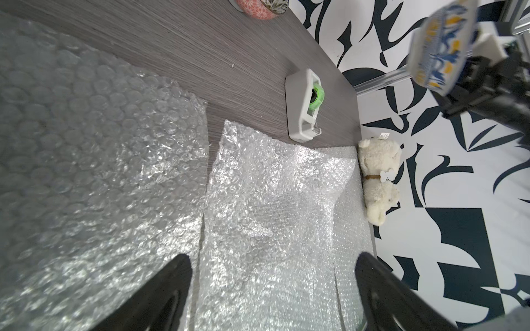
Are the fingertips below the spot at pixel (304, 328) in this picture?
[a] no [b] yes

[a]

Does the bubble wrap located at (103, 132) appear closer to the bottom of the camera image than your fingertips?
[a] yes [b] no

[b]

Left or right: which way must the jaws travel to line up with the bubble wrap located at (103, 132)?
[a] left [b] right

[a]

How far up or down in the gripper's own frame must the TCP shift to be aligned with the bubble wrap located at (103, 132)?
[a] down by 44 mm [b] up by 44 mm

[b]

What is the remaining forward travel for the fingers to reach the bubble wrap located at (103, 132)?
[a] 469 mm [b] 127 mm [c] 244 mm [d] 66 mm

[d]

